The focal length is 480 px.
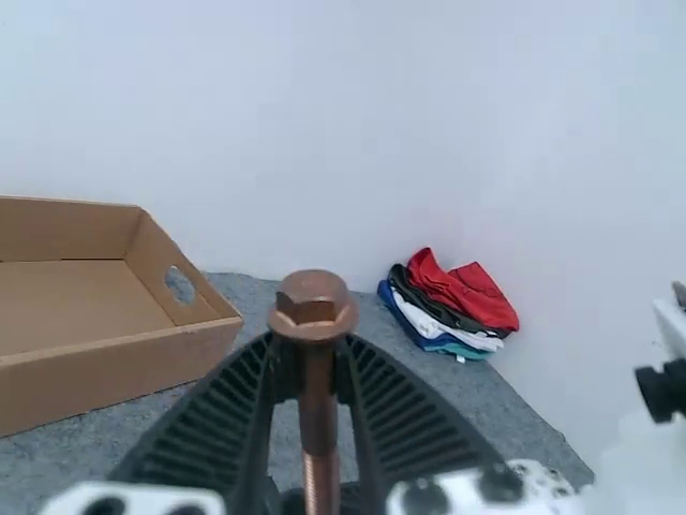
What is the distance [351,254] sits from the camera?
728mm

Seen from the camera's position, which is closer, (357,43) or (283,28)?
(283,28)

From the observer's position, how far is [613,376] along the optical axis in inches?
25.69

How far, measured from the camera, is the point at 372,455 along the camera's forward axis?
0.285 feet

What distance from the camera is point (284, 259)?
66.6 cm

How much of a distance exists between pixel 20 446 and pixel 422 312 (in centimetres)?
52.5

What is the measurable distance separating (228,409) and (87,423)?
305 mm

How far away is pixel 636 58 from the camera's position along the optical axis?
674 mm

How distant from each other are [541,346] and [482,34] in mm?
451

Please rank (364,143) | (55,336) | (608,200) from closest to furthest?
(55,336) → (364,143) → (608,200)

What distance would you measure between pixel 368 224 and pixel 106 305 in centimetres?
37.8

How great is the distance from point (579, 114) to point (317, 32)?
1.424ft

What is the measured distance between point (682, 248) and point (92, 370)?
66.2 centimetres

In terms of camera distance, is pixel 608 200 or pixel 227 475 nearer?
pixel 227 475

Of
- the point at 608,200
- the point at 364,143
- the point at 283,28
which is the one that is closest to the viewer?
the point at 283,28

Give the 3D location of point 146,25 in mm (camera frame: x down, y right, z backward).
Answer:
(-209, -176, -437)

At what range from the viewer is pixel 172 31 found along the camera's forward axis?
1.476 ft

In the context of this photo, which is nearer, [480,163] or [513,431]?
[513,431]

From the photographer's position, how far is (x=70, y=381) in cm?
30.9

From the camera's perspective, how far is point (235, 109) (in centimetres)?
52.0

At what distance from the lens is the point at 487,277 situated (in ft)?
2.672

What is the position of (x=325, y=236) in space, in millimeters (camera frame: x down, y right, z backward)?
(-30, -23, -682)

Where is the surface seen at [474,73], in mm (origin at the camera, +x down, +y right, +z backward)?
(-251, 181, -662)
